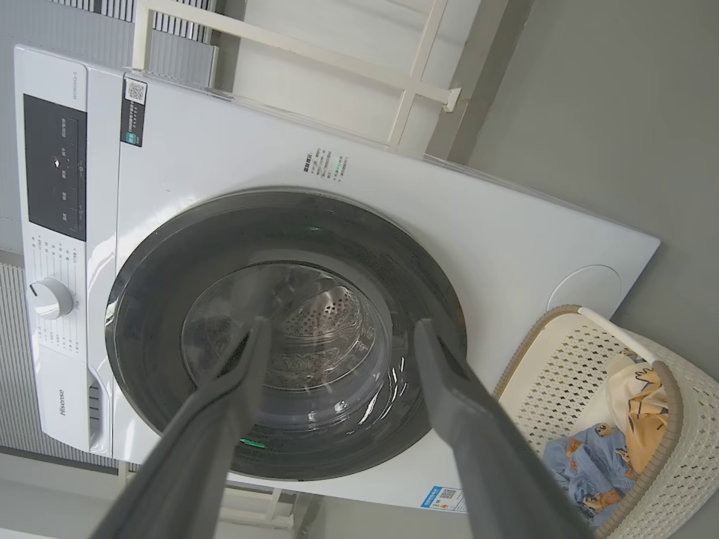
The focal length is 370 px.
How far does the surface at (72, 246) lie from the point of view of this shot? -> about 41.5 cm
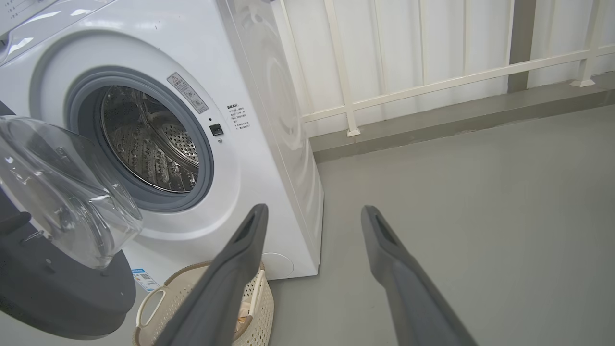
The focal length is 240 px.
How far does the surface at (458, 15) lie from the point of view of this shot? -> about 101.6 cm
